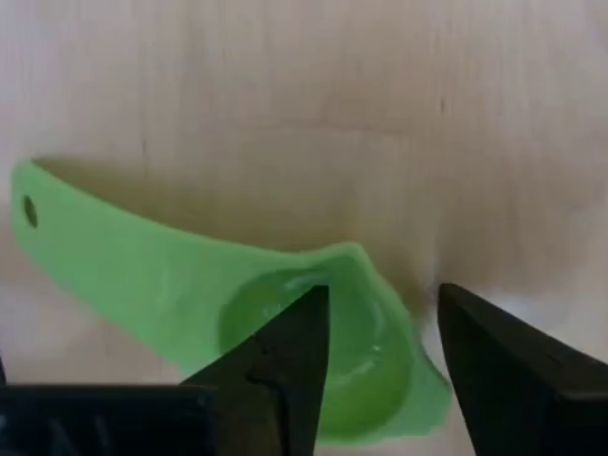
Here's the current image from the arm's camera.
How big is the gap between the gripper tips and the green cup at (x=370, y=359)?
2.0 centimetres

